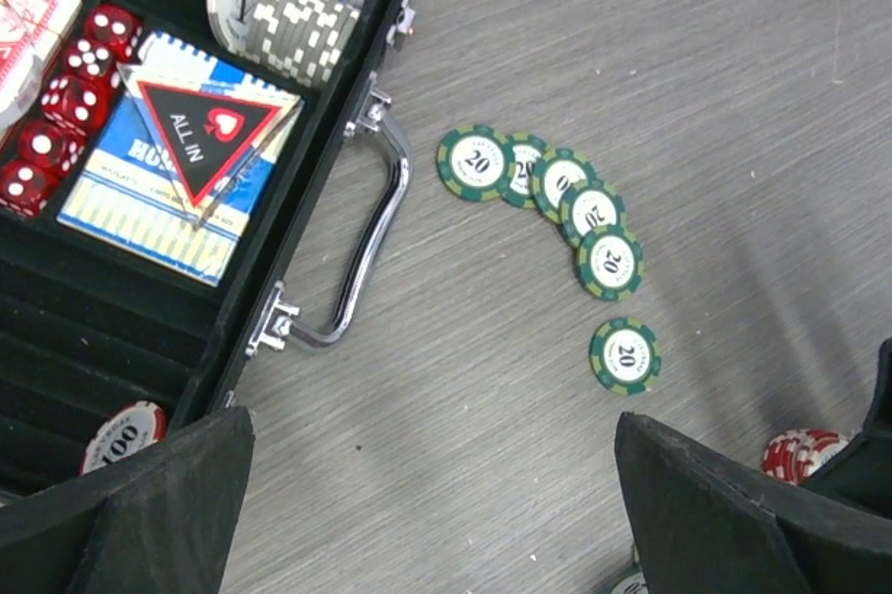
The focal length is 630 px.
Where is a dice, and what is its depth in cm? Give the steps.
Location: (25, 185)
Endpoints: (11, 211), (34, 166)
Size in the image = √((34 − 11)² + (211 − 166)²) = 51 px
True size ≈ 2.0 cm
Distance = focal length × true size / size in the image = 630 × 2.0 / 51 = 24.7 cm
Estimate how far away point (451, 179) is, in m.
0.311
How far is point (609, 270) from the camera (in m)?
0.323
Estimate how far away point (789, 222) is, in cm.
36.3
